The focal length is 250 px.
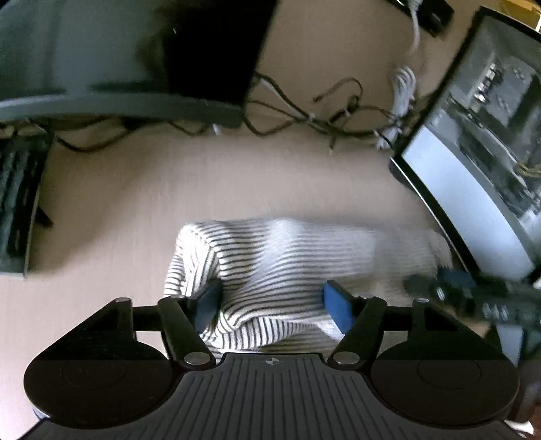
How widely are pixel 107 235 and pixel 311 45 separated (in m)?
0.375

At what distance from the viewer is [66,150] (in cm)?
21.7

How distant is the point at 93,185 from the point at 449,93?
56.0cm

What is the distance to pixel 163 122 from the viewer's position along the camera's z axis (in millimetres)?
305

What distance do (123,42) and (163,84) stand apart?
0.048 meters

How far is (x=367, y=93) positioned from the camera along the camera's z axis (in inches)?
15.84

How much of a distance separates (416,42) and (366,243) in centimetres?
36.2

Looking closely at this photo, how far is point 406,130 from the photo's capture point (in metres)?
0.457

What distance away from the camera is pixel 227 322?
0.416ft

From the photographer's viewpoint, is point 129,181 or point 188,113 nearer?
point 188,113

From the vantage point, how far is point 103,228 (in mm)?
183

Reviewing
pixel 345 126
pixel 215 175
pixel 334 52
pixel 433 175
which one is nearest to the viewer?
pixel 215 175

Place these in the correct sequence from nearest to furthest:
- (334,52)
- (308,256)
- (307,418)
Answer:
1. (307,418)
2. (308,256)
3. (334,52)

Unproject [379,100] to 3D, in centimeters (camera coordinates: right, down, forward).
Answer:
(20.8, -24.0, 41.9)

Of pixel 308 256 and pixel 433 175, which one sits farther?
pixel 433 175

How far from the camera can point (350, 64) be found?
352 mm

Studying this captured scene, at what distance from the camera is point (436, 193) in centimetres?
37.7

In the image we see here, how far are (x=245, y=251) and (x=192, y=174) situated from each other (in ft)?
0.502

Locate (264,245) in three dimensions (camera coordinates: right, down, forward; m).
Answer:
(-0.005, 0.013, 0.155)

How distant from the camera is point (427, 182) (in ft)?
1.298

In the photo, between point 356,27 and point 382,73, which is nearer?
point 356,27

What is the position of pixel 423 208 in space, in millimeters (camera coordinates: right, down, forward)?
(282, -29, 412)

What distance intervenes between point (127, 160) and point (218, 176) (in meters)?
0.109
